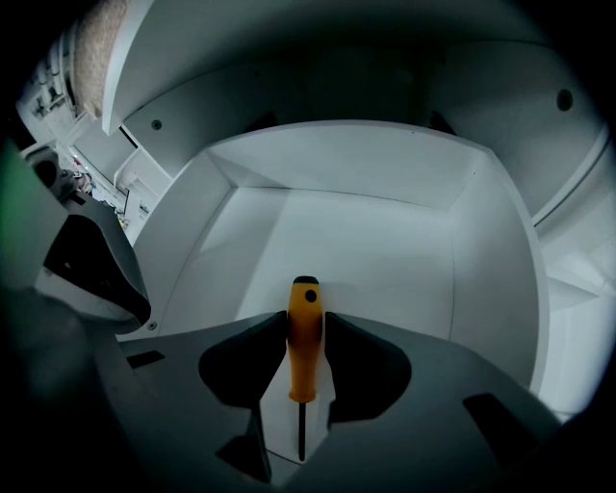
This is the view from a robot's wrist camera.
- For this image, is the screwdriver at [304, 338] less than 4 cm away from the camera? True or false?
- False.
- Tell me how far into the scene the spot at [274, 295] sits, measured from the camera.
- 13.4 cm.
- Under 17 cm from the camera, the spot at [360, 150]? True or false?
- True.
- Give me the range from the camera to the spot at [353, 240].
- 14.1 cm.
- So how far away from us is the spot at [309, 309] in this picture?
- 10.1 cm.
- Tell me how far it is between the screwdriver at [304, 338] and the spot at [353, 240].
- 9.9 cm.
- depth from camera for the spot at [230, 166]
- 17.6 cm.
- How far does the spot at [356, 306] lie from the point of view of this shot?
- 11.4 cm.
